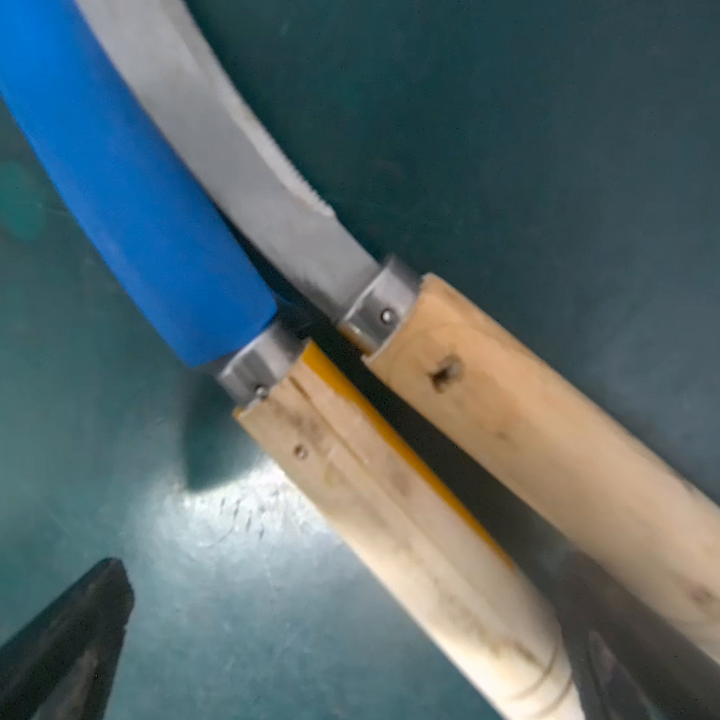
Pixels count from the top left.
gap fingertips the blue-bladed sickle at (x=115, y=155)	8.9 cm
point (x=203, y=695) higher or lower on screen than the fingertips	lower
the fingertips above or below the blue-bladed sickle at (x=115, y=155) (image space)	below
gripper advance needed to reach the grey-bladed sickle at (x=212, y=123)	2.0 cm
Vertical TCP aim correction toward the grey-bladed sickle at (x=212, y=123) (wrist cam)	up
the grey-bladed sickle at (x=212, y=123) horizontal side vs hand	left
